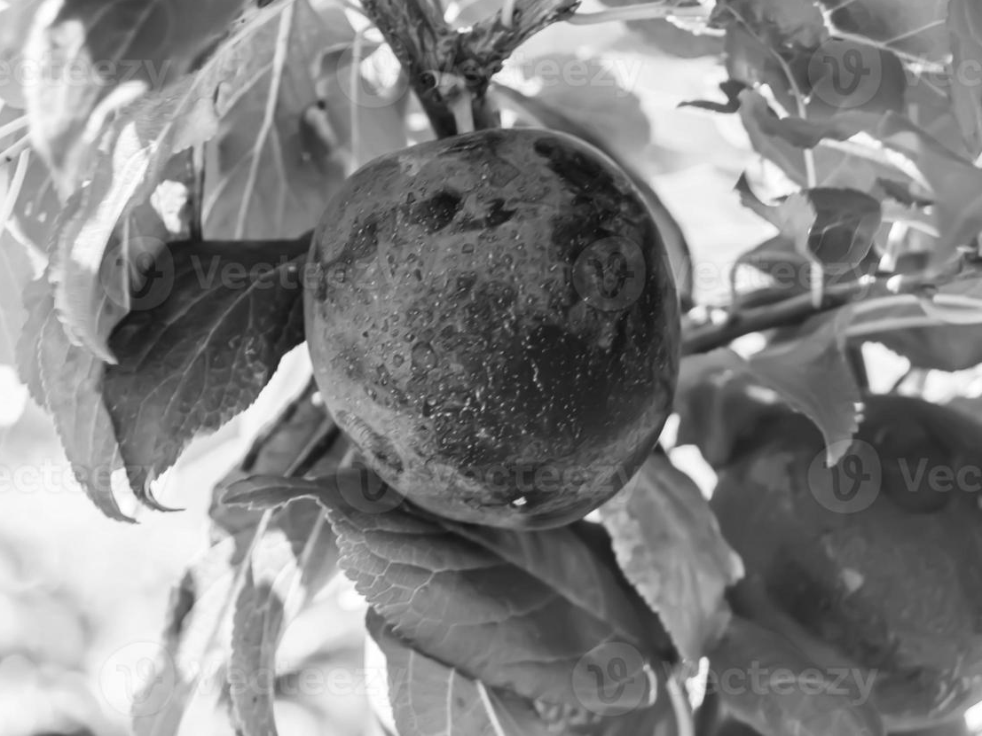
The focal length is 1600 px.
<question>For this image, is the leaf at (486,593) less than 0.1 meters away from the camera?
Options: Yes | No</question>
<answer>No</answer>
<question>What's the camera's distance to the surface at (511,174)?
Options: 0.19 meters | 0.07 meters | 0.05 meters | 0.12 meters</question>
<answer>0.19 meters</answer>
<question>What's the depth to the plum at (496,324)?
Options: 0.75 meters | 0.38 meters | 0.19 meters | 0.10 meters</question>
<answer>0.19 meters</answer>
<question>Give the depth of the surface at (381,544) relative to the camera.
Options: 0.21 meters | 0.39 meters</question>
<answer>0.21 meters</answer>
